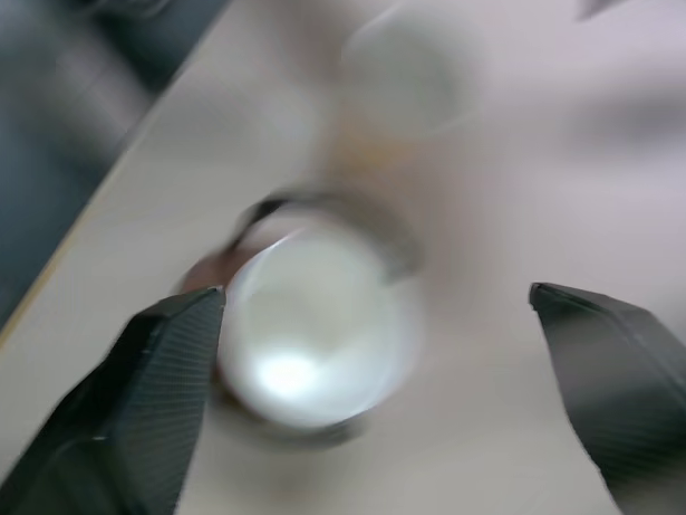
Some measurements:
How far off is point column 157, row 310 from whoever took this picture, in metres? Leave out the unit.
0.077

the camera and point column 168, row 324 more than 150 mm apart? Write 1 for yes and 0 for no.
0

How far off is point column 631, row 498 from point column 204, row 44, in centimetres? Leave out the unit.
33.8

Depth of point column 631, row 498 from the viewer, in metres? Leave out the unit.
0.069

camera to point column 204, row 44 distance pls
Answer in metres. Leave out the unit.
0.309

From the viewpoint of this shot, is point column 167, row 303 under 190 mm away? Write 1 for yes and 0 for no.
1

